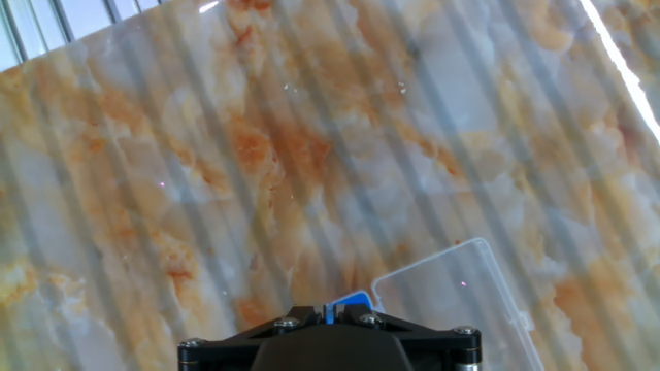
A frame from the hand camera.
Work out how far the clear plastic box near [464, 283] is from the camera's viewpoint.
33.4 centimeters
